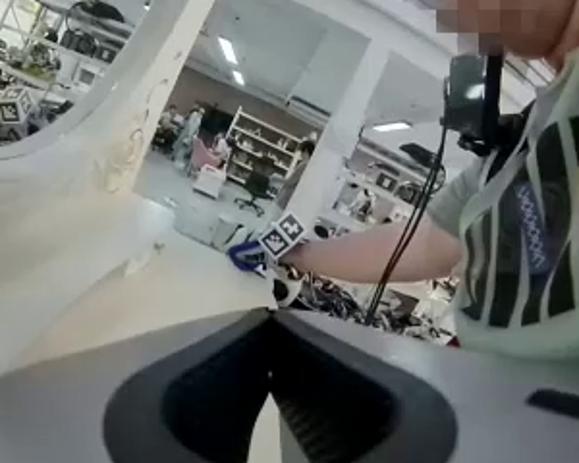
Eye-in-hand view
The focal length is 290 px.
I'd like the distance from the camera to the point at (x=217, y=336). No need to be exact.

9 cm.

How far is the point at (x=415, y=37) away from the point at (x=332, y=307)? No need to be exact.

258 cm.

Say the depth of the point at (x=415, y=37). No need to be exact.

221 cm.

